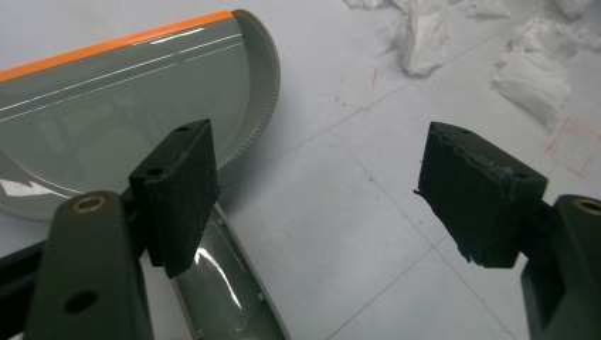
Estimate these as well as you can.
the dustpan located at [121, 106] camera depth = 189 millimeters
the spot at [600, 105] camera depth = 223 millimeters
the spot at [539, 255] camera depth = 69 millimeters
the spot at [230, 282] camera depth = 116 millimeters
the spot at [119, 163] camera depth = 171 millimeters
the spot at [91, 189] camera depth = 162 millimeters
